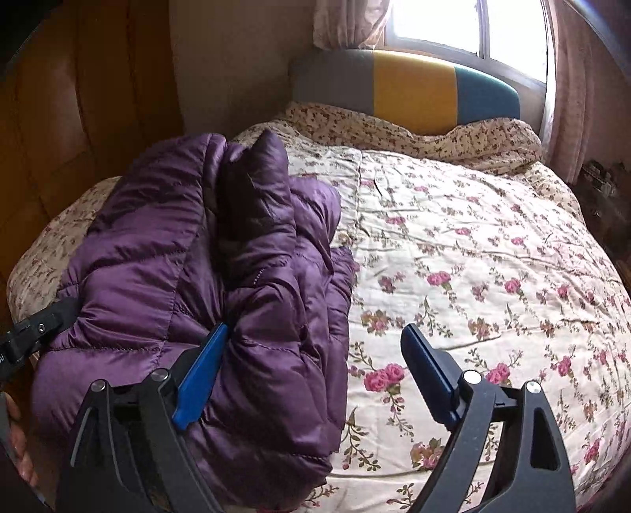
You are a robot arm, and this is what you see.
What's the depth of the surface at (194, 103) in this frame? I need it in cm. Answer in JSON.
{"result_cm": 119.7}
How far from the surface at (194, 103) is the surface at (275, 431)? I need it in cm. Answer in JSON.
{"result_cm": 178.3}
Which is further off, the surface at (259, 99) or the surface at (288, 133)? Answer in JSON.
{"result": "surface at (259, 99)"}
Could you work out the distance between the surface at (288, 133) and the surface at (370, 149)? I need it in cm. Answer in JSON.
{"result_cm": 34.1}
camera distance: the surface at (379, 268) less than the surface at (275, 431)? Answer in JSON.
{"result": false}
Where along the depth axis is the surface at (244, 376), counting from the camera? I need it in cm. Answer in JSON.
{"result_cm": 9.6}
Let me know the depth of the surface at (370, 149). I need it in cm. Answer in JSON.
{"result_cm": 90.0}
